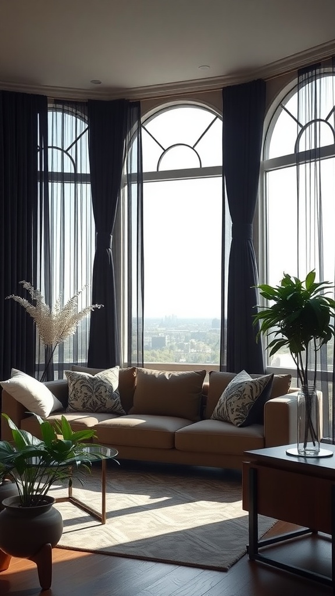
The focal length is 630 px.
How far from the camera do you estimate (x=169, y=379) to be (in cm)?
577

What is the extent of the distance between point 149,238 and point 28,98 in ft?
6.51

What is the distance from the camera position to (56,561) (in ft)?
11.2

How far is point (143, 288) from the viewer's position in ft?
22.2

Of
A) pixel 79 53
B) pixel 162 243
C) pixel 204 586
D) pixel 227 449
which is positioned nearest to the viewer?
pixel 204 586

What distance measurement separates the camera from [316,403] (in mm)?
3564

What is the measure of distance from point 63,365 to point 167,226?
1901 millimetres

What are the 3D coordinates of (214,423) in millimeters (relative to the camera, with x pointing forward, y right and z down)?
(5176, 389, 1030)

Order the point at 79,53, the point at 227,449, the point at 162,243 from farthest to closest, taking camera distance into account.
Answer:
the point at 162,243
the point at 79,53
the point at 227,449

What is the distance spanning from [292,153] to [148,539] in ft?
13.2

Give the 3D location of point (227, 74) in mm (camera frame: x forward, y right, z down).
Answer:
(6367, 608, -2260)

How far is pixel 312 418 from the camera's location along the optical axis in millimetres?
3514

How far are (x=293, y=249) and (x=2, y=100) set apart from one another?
3.44 m

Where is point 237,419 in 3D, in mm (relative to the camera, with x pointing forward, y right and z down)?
(5059, 558, 978)

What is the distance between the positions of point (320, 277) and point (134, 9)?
2.81m

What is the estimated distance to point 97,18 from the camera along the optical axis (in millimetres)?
5168

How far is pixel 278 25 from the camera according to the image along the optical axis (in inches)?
208

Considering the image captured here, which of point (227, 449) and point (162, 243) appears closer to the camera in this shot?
point (227, 449)

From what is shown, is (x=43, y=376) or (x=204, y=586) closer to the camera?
(x=204, y=586)

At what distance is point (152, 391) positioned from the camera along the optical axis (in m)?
5.75

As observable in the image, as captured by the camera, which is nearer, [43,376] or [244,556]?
[244,556]

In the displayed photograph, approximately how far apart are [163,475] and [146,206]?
10.0ft

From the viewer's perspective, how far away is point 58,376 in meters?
6.84
